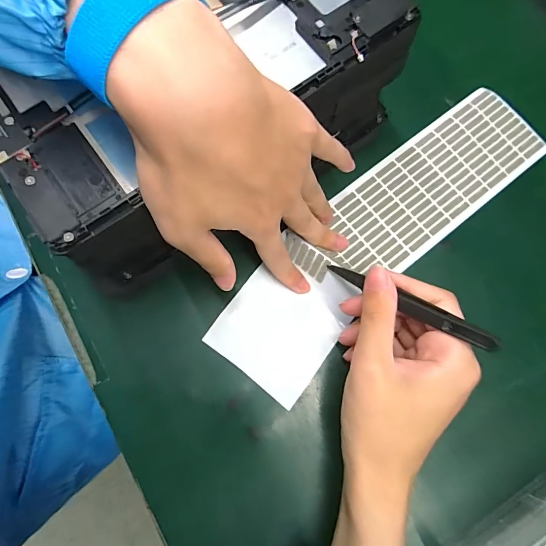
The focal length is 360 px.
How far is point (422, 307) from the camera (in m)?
0.22
